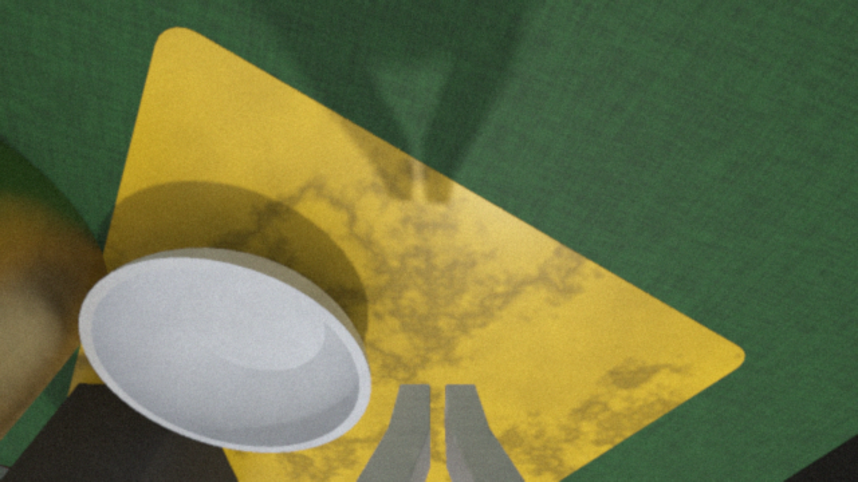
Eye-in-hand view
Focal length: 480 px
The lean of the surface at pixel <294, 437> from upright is 16 degrees.
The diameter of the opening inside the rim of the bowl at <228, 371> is 10 centimetres.
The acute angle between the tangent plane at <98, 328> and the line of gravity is 15 degrees.
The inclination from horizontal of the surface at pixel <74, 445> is 90 degrees.
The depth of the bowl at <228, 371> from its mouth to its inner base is 3 centimetres.
